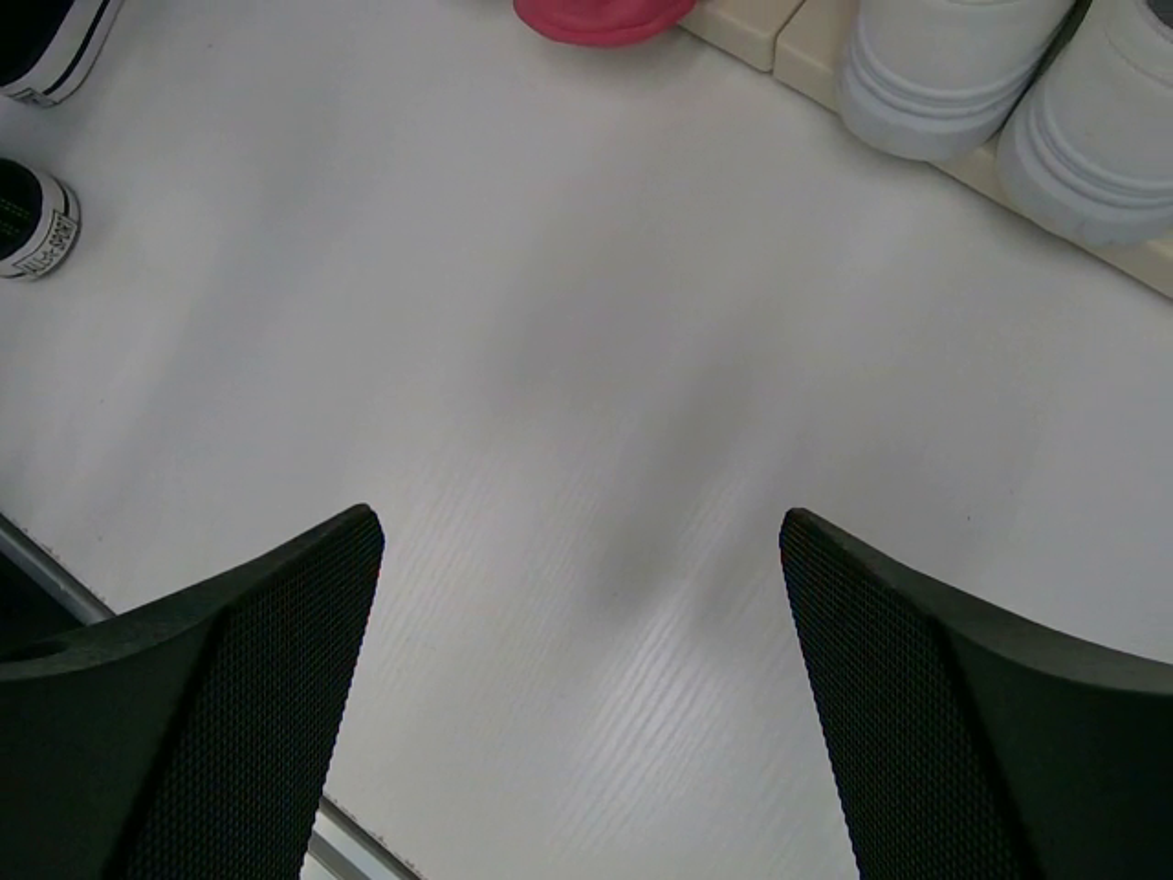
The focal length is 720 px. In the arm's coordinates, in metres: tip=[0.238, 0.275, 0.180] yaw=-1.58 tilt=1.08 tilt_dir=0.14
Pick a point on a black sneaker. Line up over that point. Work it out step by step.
Black sneaker: pixel (39, 206)
Spot straight below the gripper: (681, 550)
Gap right in the picture ≈ -0.347 m
Gap up in the picture ≈ 0.186 m
Picture right, in the arm's axes = (cos(yaw), sin(yaw)) = (cos(-1.58), sin(-1.58)) = (-0.009, -1.000)
Picture up, in the arm's axes = (-sin(yaw), cos(yaw)) = (1.000, -0.009)
Move = gap right * picture right + gap up * picture up = -0.347 * (-0.009, -1.000) + 0.186 * (1.000, -0.009) = (0.189, 0.345) m
New position = tip + move = (0.238, 0.275) + (0.189, 0.345) = (0.427, 0.620) m
Length of the move = sqrt(0.189^2 + 0.345^2) = 0.393 m
Lined up already (within 0.02 m)? 0.393 >= 0.02, so no
